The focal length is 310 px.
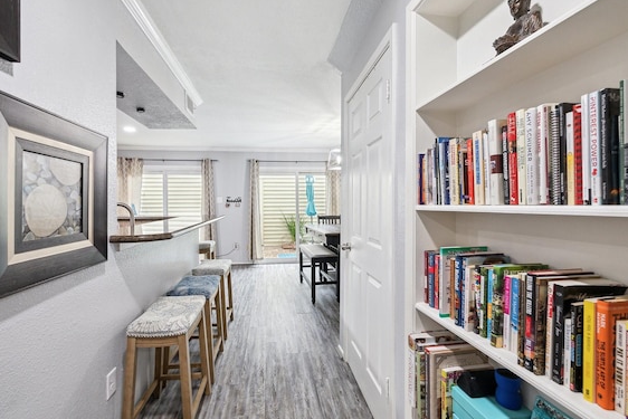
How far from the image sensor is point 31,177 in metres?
1.04

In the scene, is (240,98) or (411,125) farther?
(240,98)

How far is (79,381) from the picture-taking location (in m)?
1.29

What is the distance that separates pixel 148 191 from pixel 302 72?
5.03 m

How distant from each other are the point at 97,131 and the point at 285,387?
6.42 feet

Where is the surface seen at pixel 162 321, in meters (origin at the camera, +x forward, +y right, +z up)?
(1.60, -0.78, -0.57)

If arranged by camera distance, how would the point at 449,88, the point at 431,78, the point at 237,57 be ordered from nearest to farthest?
the point at 449,88 → the point at 431,78 → the point at 237,57

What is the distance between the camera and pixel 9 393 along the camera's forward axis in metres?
0.94

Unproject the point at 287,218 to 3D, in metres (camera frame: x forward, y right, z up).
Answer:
(6.94, -0.58, -0.20)

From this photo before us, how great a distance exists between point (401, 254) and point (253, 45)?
1933mm

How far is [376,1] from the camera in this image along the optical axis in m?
1.81

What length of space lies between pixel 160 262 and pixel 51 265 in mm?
1149

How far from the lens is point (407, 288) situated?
1.35 m

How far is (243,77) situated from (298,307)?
2.69 m

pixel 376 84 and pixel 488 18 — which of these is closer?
pixel 488 18

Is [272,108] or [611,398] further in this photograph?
[272,108]

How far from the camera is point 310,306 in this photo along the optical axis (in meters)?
3.93

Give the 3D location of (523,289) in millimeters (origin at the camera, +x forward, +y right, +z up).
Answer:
(829, 554, -213)

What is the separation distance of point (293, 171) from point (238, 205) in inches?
55.0

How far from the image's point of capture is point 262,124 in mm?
4764

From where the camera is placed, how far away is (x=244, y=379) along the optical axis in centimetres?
229

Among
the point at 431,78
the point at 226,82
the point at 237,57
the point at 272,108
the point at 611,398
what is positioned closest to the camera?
the point at 611,398

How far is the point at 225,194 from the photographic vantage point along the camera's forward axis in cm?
670
